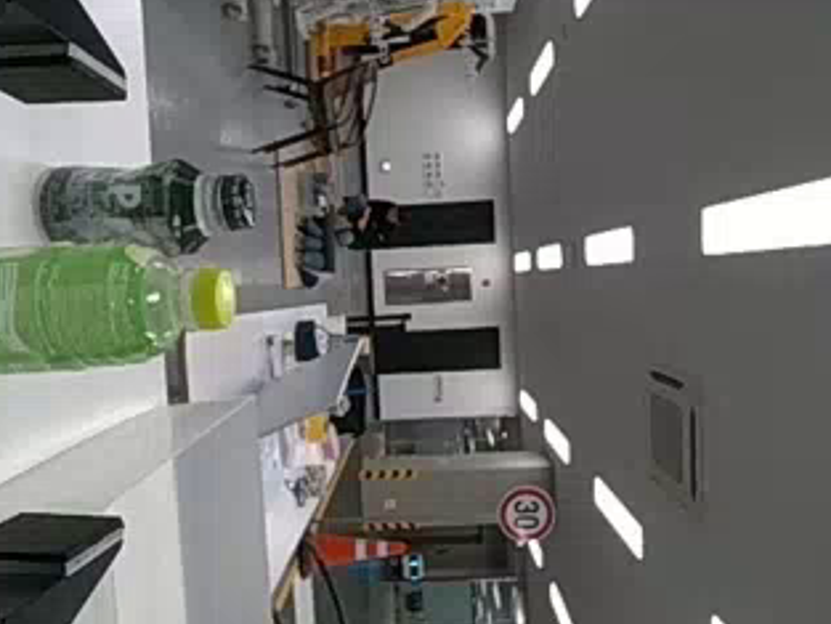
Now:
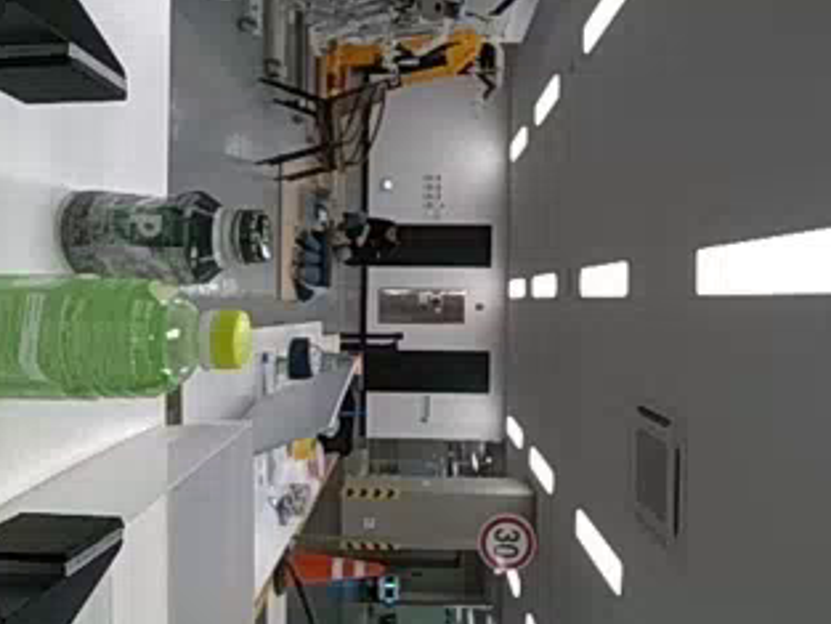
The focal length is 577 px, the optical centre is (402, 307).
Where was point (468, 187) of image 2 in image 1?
[468, 163]
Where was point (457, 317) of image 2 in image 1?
[465, 294]
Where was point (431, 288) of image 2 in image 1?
[436, 267]
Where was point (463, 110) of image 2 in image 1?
[457, 84]
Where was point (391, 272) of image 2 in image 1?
[395, 254]
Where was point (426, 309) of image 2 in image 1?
[432, 288]
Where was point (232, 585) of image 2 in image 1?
[248, 567]
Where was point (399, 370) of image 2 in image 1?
[409, 351]
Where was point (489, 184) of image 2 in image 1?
[489, 159]
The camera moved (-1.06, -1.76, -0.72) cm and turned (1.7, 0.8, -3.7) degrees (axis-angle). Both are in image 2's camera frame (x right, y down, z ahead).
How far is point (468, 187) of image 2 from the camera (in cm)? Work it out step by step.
Match in image 1: (468, 163)
Lens distortion: small
Without the rotation = (468, 163) rotated by (-1.7, -0.8, 3.7) degrees = (468, 186)
Shift in y = 186 - 187 = -1 px, too small to triangulate
Depth ≈ 733.7 cm
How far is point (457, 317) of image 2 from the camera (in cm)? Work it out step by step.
Match in image 1: (465, 294)
Lens distortion: small
Without the rotation = (465, 294) rotated by (-1.7, -0.8, 3.7) degrees = (457, 315)
Shift in y = 315 - 317 = -2 px, too small to triangulate
Depth ≈ 712.5 cm
